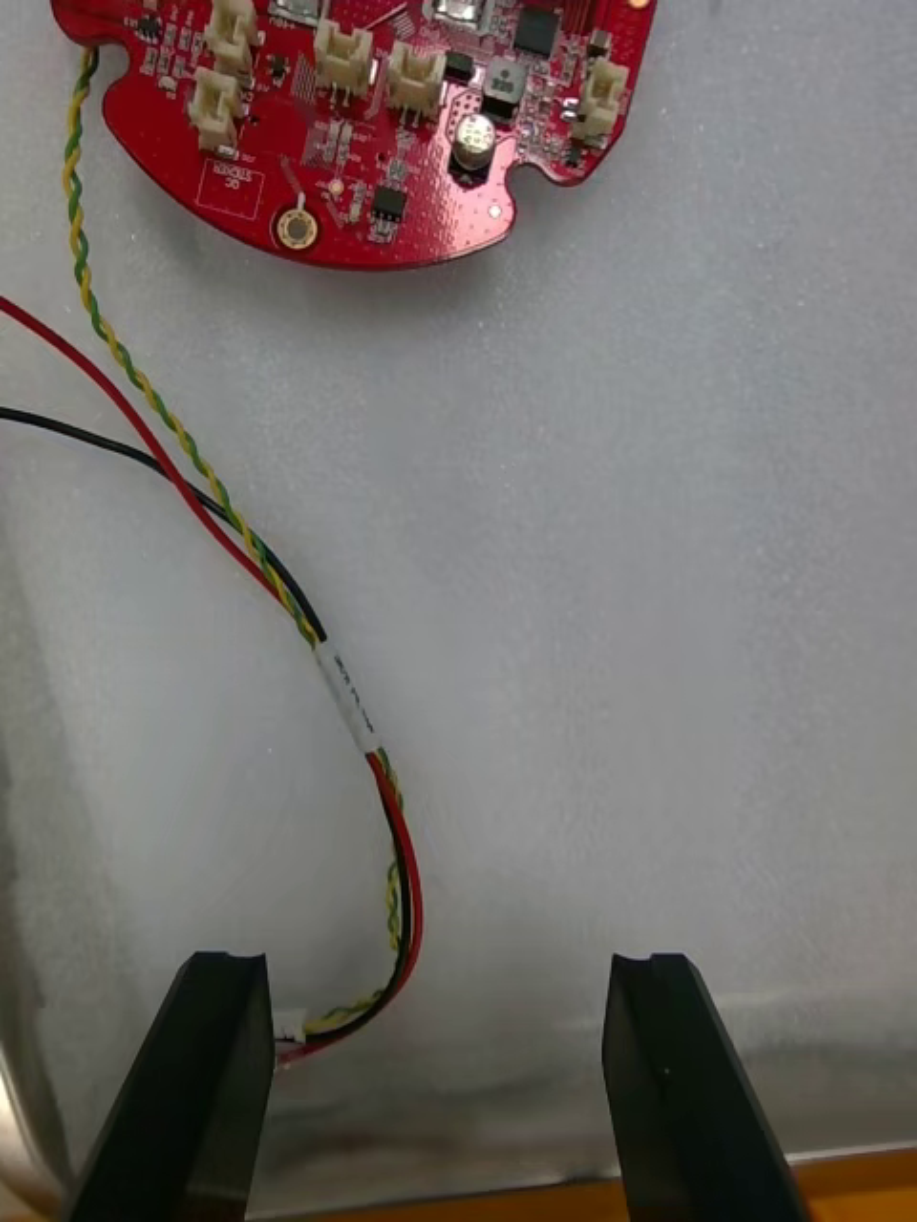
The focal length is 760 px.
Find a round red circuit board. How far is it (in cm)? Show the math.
Location: (363, 115)
Edge pixels: (113, 135), (621, 135)
Apparent span = 621 - 113 = 508 px
True span ≈ 7.9 cm
Distance = focal length × true span / apparent span = 760 × 7.9 / 508 = 11.8 cm
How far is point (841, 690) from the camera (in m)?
0.153
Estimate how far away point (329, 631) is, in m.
0.147
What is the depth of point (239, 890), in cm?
16.0
